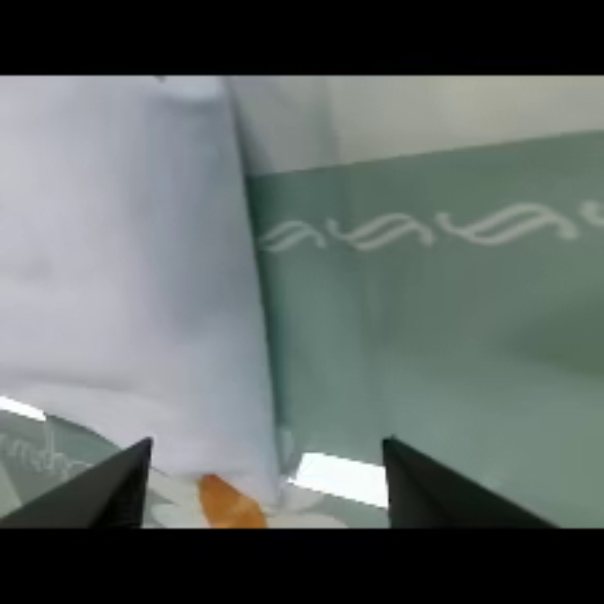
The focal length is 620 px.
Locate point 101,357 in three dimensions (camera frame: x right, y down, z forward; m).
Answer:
(-0.067, 0.008, 0.259)

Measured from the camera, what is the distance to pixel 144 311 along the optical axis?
0.232 m

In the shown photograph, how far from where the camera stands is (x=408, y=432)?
18.8 centimetres

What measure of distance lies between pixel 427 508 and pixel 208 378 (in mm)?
99

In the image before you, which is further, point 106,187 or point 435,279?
point 106,187

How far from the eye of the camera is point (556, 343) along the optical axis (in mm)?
152

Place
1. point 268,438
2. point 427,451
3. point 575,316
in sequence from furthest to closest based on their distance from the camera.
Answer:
1. point 268,438
2. point 427,451
3. point 575,316

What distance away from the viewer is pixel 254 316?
212 millimetres

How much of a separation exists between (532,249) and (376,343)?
53 millimetres

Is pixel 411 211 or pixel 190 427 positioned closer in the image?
pixel 411 211

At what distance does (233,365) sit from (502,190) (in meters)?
0.110

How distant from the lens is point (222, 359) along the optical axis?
0.224m

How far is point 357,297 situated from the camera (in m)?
0.185

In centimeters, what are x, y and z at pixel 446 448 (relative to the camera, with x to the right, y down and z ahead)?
(5.4, 3.3, 18.1)

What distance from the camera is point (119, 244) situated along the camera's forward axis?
22.8 cm

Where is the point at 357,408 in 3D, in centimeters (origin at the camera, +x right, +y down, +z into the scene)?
(3.1, 2.3, 19.9)

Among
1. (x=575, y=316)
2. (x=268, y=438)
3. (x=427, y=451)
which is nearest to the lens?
(x=575, y=316)

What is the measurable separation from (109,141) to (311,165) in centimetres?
7.7

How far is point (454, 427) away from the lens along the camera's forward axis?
0.177 m

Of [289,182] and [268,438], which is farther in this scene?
[268,438]

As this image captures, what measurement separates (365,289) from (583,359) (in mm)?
61

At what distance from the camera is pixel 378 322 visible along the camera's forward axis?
7.20 inches

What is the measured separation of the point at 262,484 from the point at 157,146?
129 mm
